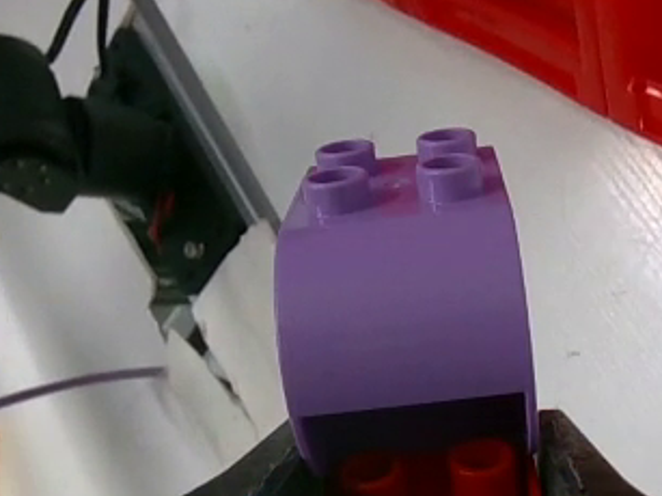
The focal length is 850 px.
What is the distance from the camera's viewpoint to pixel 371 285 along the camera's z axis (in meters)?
0.108

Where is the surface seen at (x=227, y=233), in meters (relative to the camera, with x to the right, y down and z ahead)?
(-0.062, -0.008, 0.540)

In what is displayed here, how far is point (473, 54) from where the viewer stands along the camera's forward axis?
40.8 centimetres

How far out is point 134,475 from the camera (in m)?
0.645

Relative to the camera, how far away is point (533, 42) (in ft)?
1.085

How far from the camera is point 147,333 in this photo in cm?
62.9

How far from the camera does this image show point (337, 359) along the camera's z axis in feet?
0.349

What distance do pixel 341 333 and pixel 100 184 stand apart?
1.539 feet

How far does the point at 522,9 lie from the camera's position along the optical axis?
0.338m

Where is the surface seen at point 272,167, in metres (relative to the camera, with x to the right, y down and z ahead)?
(-0.033, -0.047, 0.522)

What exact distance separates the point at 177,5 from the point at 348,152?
499 mm

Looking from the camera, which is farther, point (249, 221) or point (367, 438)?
point (249, 221)

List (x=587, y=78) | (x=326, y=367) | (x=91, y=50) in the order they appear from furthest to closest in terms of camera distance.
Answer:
(x=91, y=50) → (x=587, y=78) → (x=326, y=367)

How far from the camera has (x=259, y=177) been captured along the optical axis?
0.531 m

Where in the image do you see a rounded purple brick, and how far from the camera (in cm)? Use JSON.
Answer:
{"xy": [408, 290], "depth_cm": 10.7}

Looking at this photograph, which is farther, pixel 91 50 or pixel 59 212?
pixel 91 50
